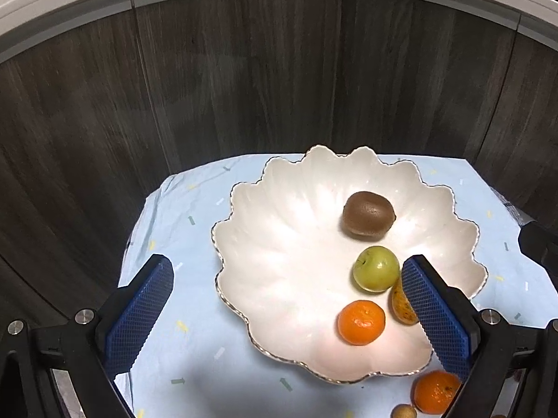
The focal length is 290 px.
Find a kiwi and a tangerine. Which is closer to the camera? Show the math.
Kiwi: pixel (369, 216), depth ≈ 31.2 cm
Tangerine: pixel (361, 320), depth ≈ 22.3 cm
Comparison: 22.3 < 31.2
Answer: tangerine
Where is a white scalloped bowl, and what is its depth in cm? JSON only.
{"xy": [284, 249], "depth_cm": 32.6}
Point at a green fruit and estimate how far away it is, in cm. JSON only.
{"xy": [377, 266], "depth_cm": 25.9}
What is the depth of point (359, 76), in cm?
61.5
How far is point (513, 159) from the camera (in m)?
0.401
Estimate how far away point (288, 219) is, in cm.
34.8
